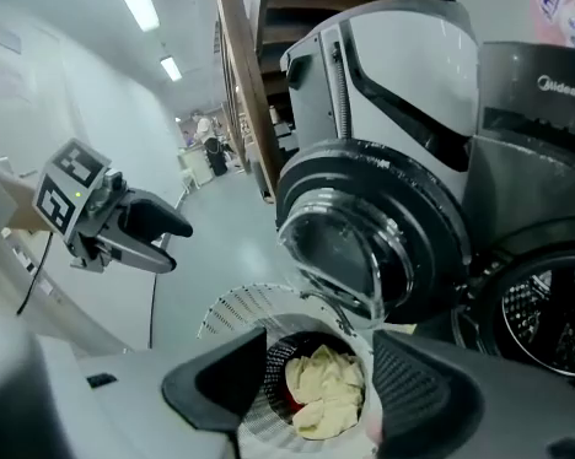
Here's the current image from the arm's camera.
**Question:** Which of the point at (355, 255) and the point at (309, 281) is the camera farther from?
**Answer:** point at (309, 281)

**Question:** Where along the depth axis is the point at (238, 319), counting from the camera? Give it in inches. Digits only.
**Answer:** 20.5

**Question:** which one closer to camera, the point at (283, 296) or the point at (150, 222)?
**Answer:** point at (150, 222)

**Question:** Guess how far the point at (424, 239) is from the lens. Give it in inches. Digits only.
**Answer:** 8.9

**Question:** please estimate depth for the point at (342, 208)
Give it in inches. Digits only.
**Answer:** 11.2

